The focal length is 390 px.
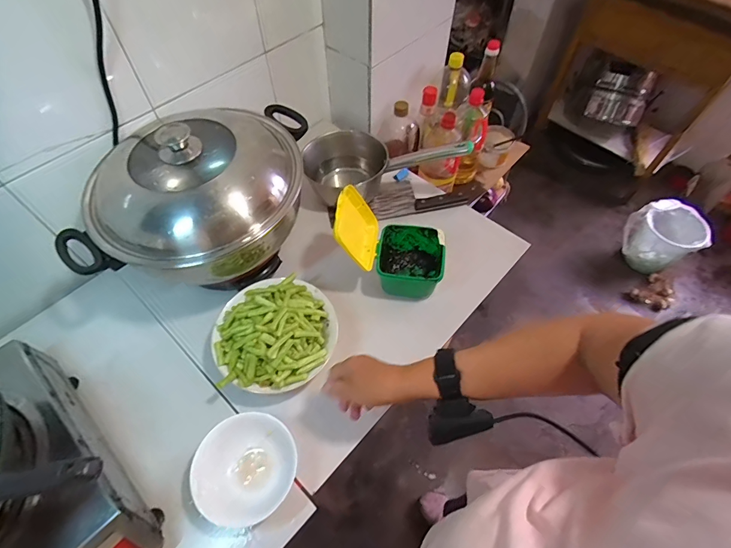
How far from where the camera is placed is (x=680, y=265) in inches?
59.36

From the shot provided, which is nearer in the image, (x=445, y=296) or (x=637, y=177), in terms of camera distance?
(x=445, y=296)

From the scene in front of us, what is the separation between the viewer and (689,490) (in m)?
0.173

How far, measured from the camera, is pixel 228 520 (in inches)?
19.45

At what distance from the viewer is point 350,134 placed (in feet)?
2.601

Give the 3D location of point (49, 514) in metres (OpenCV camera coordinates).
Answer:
(-0.363, 0.277, 0.453)

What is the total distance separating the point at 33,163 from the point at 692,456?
0.806 metres

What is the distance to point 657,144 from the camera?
1.488 m

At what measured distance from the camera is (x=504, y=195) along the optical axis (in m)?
1.284

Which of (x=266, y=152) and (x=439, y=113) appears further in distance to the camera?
(x=439, y=113)

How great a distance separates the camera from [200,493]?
1.671 ft

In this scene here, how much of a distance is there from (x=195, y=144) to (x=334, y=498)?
102.6 centimetres

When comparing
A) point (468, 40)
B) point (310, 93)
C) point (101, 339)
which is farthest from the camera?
point (468, 40)

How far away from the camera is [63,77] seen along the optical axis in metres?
0.559

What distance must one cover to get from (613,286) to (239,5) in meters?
1.473

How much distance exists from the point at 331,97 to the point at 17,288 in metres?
0.740

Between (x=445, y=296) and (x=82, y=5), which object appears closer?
(x=82, y=5)

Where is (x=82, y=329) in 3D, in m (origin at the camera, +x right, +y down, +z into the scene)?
(-0.496, 0.097, 0.691)

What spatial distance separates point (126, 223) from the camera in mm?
558

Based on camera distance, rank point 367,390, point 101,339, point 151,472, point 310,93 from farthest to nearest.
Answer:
point 310,93 → point 101,339 → point 151,472 → point 367,390

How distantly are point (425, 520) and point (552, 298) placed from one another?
902 millimetres

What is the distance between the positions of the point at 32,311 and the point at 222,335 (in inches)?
14.75

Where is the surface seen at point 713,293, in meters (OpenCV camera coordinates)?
(1.259, 0.070, 1.428)
